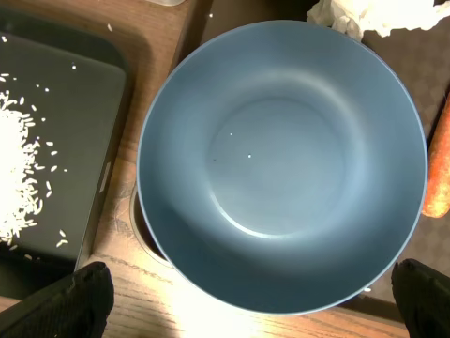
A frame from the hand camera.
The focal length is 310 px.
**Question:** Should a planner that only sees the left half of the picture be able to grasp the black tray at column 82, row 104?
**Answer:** yes

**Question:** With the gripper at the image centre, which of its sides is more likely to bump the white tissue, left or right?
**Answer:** right

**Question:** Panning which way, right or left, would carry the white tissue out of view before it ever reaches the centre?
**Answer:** left

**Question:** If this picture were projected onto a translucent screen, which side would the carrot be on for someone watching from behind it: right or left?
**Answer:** left

